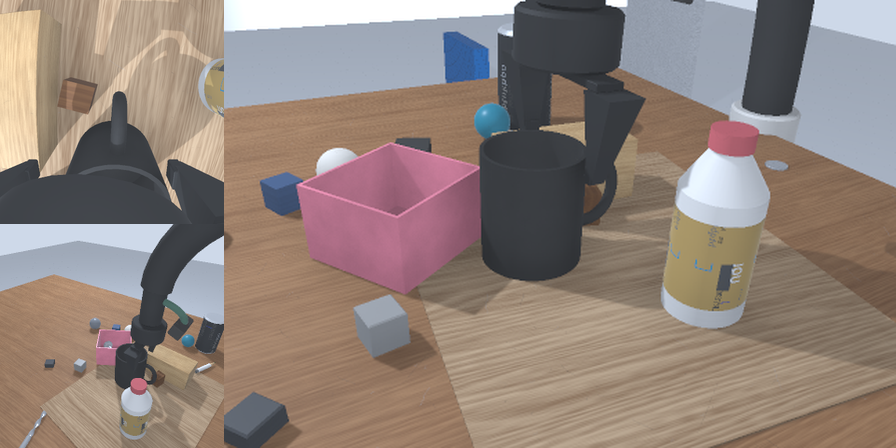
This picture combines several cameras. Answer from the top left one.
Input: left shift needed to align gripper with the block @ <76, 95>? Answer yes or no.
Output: yes
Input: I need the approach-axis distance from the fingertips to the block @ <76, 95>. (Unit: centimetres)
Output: The block @ <76, 95> is 4.2 centimetres ahead.
